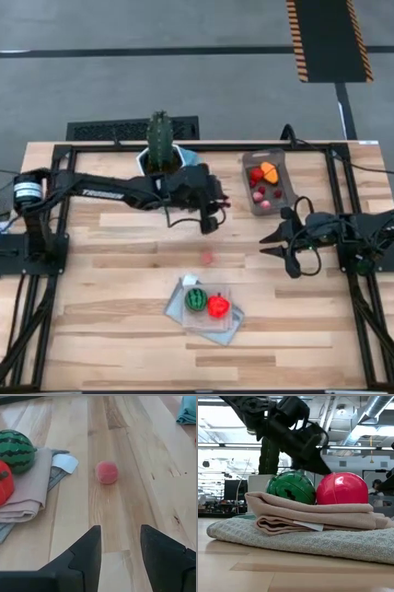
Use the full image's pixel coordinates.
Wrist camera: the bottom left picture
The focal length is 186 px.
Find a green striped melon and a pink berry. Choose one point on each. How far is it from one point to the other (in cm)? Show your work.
Green striped melon: pixel (11, 450), depth ≈ 23.6 cm
Pink berry: pixel (107, 471), depth ≈ 25.0 cm
Difference across the image ≈ 12.5 cm
Depth difference = 25.0 - 23.6 = 1.4 cm
Total distance = sqrt(difference across the image^2 + depth difference^2) = sqrt(12.5^2 + 1.4^2) = 12.6 cm
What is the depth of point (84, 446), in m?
0.343
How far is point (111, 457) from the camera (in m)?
0.308
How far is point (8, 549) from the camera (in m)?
0.218
